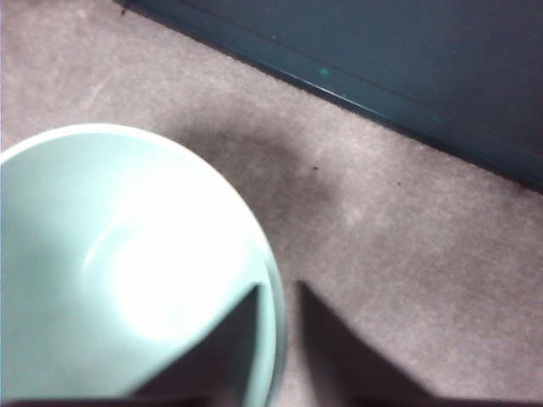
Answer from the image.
Distance from the end of the fingers to the bowl at pixel (102, 255), please. Use inches. Use a full sentence.
The straight-line distance between the gripper tips and the bowl at pixel (102, 255) is 3 inches.
